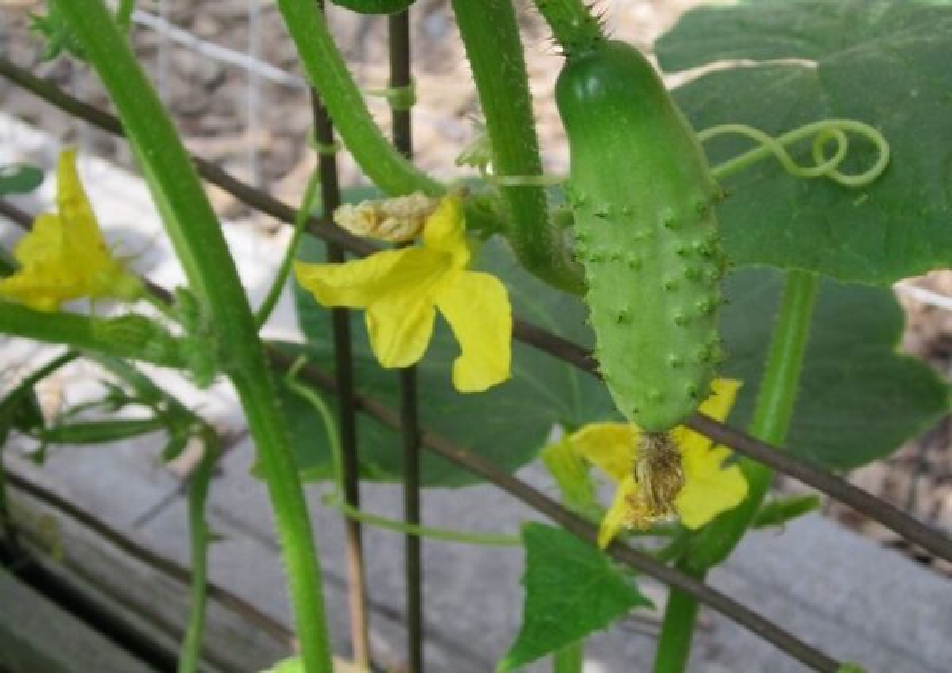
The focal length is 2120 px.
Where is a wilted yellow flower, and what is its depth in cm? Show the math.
Position in the image: (419, 300)
Opposite edges: (297, 262), (511, 338)
Apparent span = sqrt((511 - 297)^2 + (338 - 262)^2) = 227 px
Real span: about 4.3 cm
Depth = focal length * real span / apparent span = 2120 * 4.3 / 227 = 40.2 cm
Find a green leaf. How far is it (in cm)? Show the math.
Position in the image: (454, 411)
Opposite edges: (286, 405), (600, 383)
Apparent span = sqrt((600 - 286)^2 + (405 - 383)^2) = 315 px
Real span: about 8.5 cm
Depth = focal length * real span / apparent span = 2120 * 8.5 / 315 = 57.2 cm
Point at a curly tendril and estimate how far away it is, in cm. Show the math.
Position in the image: (759, 154)
Opposite edges: (457, 164), (886, 145)
Apparent span = sqrt((886 - 457)^2 + (164 - 145)^2) = 429 px
Real span: about 8.3 cm
Depth = focal length * real span / apparent span = 2120 * 8.3 / 429 = 41.0 cm
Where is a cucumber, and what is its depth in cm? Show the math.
Position in the image: (641, 234)
Opposite edges: (606, 40), (673, 424)
Apparent span = sqrt((673 - 606)^2 + (424 - 40)^2) = 390 px
Real span: about 6.4 cm
Depth = focal length * real span / apparent span = 2120 * 6.4 / 390 = 34.8 cm
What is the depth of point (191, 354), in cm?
45.9
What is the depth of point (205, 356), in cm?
46.0
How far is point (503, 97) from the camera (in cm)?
38.0
